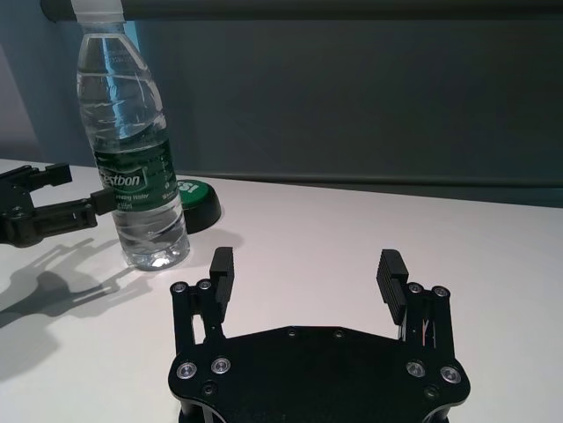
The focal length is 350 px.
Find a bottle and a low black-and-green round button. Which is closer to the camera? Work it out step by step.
Bottle: pixel (124, 121), depth ≈ 25.7 cm
Low black-and-green round button: pixel (198, 196), depth ≈ 39.0 cm
Compare the depths: 25.7 < 39.0
Answer: bottle
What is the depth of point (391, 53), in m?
0.714
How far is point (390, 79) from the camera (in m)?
0.739
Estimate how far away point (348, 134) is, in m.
0.820
